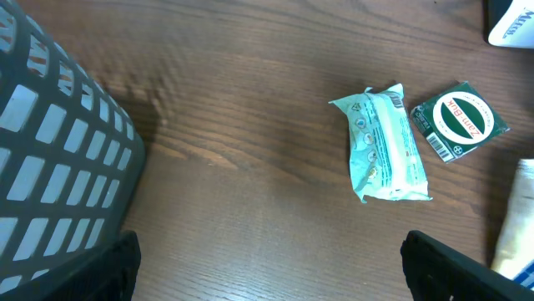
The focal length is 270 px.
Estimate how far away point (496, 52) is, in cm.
31.1
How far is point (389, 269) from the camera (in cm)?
25.8
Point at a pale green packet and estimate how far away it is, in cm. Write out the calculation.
Location: (388, 176)
Edges: (365, 91), (394, 200)
Size in pixels = sqrt((394 - 365)**2 + (200 - 91)**2) = 113 px
Real size ~ 11.0 cm
Distance from the camera = focal length * real size / size in pixels = 270 * 11.0 / 113 = 26.3 cm
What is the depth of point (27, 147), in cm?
15.2
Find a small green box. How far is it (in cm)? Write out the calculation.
Location: (456, 120)
Edges: (443, 93), (474, 148)
Size in pixels = sqrt((474 - 443)**2 + (148 - 93)**2) = 63 px
Real size ~ 6.2 cm
Distance from the camera = focal length * real size / size in pixels = 270 * 6.2 / 63 = 26.6 cm
